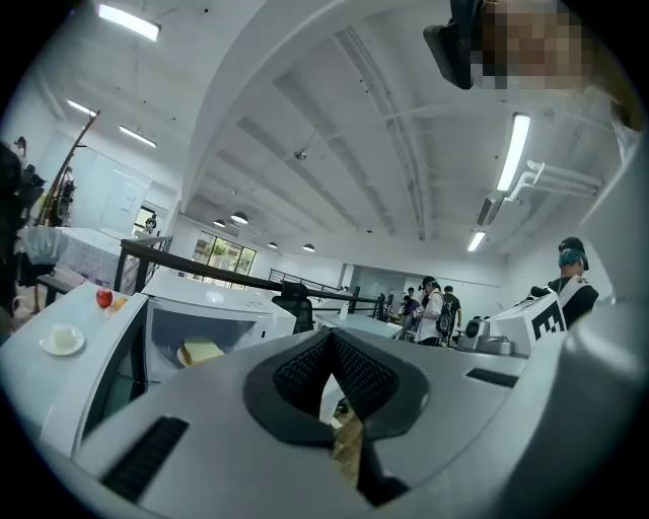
Could you estimate how far the white box-shaped microwave @ (214, 303) is from the camera, in m?
~0.33 metres
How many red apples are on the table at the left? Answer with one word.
One
Point (299, 316) or point (328, 280), farther from camera?
point (328, 280)
Is point (310, 237) more remote from the camera than point (241, 189)? (Y/N)
Y
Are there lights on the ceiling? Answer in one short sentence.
Yes, there are lights on the ceiling.
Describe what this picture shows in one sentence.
A fisheye view over a dark gripper shows a large white room with an open white microwave, a table with food items on the left, and several people in the background.
